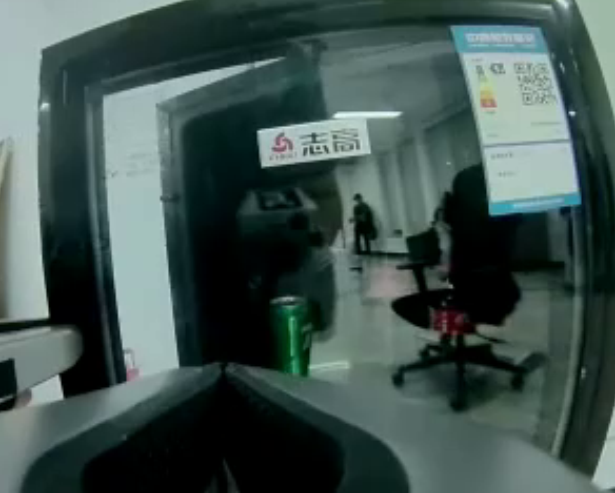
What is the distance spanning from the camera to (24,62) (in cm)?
101.0

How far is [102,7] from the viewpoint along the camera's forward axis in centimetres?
87.0

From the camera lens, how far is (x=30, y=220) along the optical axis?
1.064 m

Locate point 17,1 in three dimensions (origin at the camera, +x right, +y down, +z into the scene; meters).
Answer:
(-1.567, -1.400, 0.999)

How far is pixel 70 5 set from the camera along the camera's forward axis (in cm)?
90.6

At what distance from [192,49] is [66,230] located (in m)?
0.135

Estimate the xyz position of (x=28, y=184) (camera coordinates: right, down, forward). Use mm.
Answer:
(-1231, -260, 1052)

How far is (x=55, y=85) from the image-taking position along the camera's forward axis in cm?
13.6

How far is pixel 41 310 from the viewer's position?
109.7 cm

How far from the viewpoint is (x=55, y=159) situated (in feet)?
0.469

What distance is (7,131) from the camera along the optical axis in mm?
1074

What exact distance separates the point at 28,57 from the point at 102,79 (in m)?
1.698
